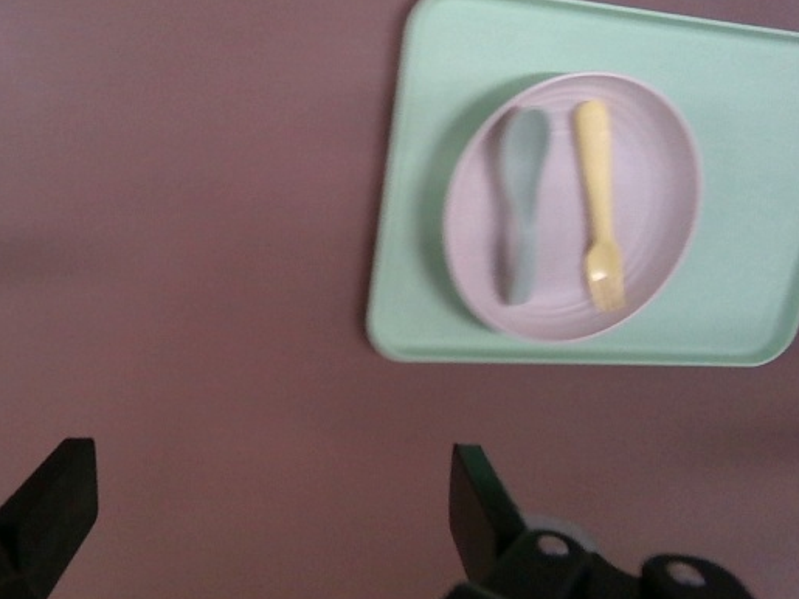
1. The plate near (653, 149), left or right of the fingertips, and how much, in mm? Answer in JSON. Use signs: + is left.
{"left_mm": -265}
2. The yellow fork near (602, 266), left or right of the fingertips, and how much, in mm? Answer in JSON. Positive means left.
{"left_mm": -229}
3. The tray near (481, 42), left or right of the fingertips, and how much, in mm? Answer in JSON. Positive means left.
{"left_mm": -124}
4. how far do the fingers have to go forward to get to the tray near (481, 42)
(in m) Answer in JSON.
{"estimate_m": 0.256}
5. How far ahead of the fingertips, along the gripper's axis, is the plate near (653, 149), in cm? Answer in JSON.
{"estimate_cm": 29.3}
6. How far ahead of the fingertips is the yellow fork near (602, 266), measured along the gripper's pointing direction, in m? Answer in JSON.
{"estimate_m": 0.291}
